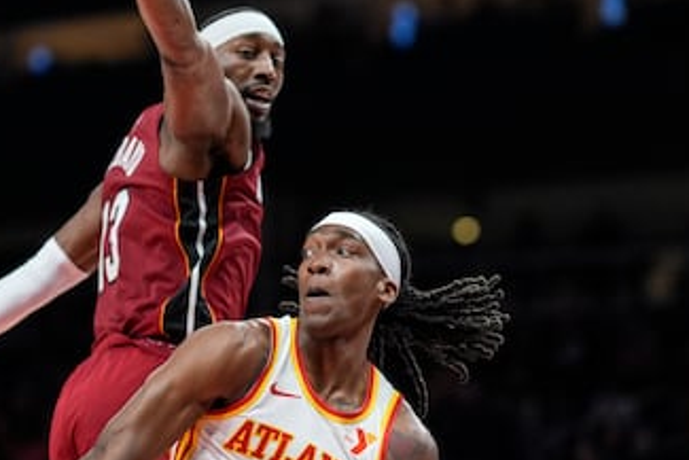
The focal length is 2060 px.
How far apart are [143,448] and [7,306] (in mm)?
1365

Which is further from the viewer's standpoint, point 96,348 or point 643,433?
point 643,433

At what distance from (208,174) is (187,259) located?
0.24 meters

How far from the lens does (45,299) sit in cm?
607

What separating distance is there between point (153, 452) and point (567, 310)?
14225mm

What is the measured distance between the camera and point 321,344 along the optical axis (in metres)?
5.17

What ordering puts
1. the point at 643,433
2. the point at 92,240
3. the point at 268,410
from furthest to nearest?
the point at 643,433
the point at 92,240
the point at 268,410

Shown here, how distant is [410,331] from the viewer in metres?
5.80

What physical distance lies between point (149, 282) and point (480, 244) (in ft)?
52.6

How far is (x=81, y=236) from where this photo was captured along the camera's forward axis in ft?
20.1

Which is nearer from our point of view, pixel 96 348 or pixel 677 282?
pixel 96 348

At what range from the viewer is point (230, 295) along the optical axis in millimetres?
5783

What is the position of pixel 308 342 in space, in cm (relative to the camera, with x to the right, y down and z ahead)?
(-9, 28, 516)

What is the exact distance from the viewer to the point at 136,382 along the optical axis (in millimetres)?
5558

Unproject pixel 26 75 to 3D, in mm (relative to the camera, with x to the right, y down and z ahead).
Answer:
(-3620, -1761, 23598)

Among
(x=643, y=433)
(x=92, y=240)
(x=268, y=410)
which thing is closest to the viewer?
(x=268, y=410)

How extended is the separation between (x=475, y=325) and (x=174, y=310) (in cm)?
85

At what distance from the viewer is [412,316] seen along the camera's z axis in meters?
5.79

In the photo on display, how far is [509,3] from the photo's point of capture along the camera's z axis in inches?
891

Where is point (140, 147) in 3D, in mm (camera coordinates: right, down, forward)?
(-572, -232, 5812)

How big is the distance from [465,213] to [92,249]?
1725cm

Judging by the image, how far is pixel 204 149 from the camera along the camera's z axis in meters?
5.59
